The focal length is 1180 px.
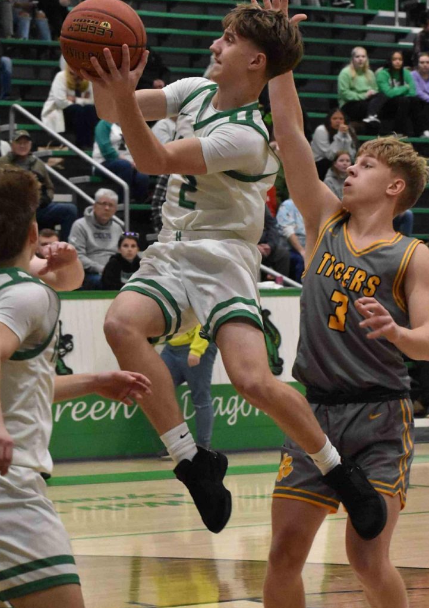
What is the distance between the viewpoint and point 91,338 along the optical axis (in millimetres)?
9755

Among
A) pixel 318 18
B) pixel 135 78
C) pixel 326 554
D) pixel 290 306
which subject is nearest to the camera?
pixel 135 78

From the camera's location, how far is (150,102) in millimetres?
4128

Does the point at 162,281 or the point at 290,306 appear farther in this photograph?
the point at 290,306

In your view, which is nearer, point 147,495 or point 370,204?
point 370,204

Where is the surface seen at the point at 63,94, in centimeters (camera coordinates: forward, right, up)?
(1342, -172, 239)

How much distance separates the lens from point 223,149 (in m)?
3.90

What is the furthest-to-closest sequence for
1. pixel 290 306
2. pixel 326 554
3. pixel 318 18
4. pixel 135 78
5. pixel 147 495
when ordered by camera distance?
pixel 318 18 → pixel 290 306 → pixel 147 495 → pixel 326 554 → pixel 135 78

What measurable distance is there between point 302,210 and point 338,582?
211cm

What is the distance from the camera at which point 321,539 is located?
6717 mm

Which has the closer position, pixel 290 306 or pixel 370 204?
pixel 370 204

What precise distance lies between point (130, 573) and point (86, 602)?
1.96ft

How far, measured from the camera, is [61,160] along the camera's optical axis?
13.1 m

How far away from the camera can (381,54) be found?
1884 centimetres

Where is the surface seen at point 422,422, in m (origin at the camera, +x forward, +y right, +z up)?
(11.15, 1.96, -1.12)

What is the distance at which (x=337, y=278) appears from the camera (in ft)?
13.3

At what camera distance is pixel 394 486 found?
3858mm

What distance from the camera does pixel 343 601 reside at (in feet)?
17.1

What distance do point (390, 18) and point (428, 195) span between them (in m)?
5.54

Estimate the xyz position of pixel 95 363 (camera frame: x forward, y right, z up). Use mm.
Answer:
(9742, -985, -494)

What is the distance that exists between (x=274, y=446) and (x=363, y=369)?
6.89m

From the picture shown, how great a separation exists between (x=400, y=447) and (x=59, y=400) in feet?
4.11

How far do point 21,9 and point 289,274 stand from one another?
5.71 metres
